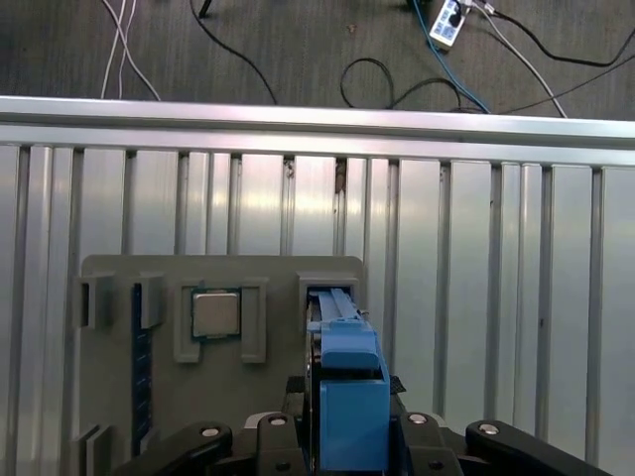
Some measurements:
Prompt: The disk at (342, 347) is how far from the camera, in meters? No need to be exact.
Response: 0.12m

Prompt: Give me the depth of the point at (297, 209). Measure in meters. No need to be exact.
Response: 0.30m

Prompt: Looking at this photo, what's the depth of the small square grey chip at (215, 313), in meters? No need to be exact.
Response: 0.28m

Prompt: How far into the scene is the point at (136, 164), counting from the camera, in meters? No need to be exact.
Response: 0.30m

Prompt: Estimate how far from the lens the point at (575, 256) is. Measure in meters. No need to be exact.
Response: 0.30m

